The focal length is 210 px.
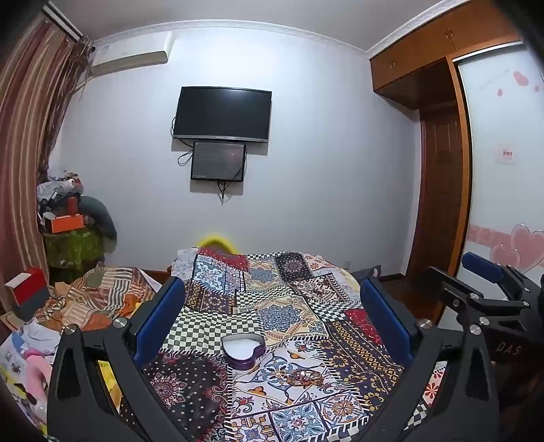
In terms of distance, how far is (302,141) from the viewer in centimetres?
163.4

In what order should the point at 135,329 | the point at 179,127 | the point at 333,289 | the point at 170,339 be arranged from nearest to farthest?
the point at 135,329 < the point at 170,339 < the point at 333,289 < the point at 179,127

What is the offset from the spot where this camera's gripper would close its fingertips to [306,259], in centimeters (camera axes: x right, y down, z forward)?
(17.2, 16.9, 90.4)

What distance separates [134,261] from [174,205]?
63.5cm

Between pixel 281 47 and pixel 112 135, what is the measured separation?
1678 millimetres

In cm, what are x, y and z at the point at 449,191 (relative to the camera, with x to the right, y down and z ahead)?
(169.9, -26.8, 146.7)

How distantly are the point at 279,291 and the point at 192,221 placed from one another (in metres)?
1.08

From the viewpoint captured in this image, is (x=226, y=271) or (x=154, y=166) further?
(x=154, y=166)

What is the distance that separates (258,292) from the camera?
78.5 cm

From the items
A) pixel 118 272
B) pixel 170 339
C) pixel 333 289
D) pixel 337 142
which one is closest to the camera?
pixel 170 339

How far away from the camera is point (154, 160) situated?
1.41 meters

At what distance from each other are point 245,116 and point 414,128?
1928 mm

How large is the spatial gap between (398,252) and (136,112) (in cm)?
295.0

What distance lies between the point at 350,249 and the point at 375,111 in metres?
1.42

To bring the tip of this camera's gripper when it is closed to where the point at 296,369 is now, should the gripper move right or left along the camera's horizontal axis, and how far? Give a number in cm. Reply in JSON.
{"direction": "right", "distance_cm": 4.5}

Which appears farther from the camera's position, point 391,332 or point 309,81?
point 309,81

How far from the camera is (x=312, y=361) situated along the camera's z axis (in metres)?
0.35

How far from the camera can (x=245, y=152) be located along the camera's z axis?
1.52m

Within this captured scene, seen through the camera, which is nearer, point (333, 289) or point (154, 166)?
point (333, 289)

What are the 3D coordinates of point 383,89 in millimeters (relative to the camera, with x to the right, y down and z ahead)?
(1091, -1286, 1565)

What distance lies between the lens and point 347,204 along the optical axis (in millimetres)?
1811

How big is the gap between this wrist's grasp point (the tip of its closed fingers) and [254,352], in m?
0.36

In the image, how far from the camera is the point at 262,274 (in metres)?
0.95

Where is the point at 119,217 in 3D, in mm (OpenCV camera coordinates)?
(-1282, -11, 1409)

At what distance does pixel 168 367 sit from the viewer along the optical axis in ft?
1.08

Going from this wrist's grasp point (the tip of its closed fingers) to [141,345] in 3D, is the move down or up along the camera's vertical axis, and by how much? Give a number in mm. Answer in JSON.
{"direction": "down", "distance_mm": 23}

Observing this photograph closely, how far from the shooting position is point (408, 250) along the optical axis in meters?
2.03
